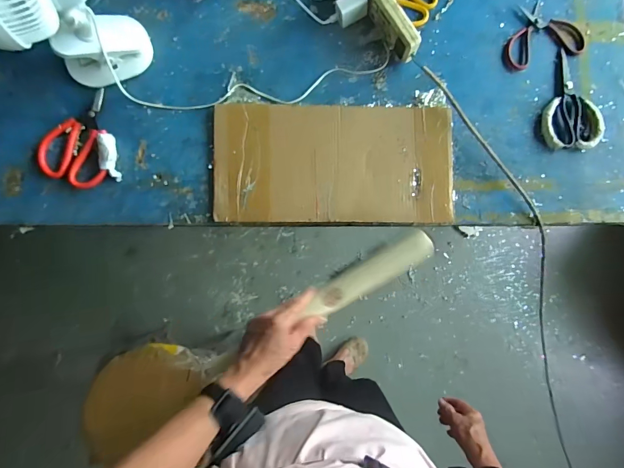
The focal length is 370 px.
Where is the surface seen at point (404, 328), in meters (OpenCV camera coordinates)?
(0.335, 0.338, 1.320)

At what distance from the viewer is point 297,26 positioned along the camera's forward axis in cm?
67.0

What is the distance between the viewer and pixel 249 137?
2.130ft

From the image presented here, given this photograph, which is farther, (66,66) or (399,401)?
(399,401)

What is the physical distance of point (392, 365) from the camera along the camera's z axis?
129.1 centimetres

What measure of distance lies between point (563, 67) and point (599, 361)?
119.3 centimetres

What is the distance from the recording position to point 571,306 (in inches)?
52.67

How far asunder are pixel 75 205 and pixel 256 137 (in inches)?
13.08

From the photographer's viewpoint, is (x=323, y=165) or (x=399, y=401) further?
(x=399, y=401)

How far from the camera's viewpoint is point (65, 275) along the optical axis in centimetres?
141.7

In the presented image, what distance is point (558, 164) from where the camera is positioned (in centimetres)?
65.3

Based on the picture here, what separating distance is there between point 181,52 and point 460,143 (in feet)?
1.762

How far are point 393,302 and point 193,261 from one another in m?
0.737

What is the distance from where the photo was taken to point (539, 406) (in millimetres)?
1266

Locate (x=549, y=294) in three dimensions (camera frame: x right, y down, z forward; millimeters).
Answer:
(874, 222, 1322)

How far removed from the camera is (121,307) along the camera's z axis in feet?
4.360

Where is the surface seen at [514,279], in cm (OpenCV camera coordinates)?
(75.5, 16.8, 134.3)

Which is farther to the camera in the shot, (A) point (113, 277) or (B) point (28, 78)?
(A) point (113, 277)

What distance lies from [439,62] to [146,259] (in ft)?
3.778

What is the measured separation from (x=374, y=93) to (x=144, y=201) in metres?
0.455

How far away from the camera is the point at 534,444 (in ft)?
4.092
